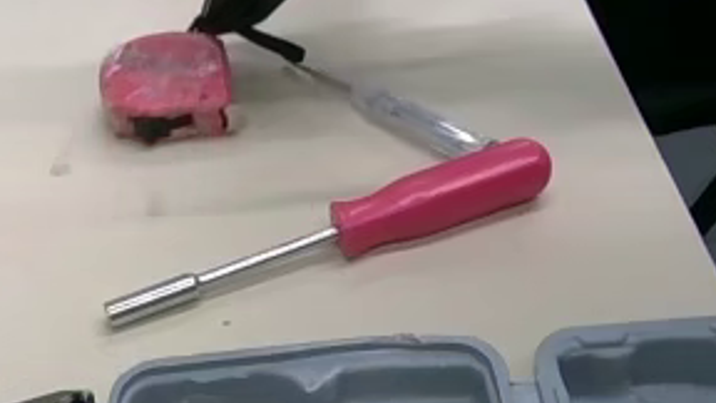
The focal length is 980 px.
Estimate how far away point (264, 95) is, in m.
0.44
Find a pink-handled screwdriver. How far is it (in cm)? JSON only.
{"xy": [503, 175], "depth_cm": 36.6}
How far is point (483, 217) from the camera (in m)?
0.37
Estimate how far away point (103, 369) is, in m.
0.34
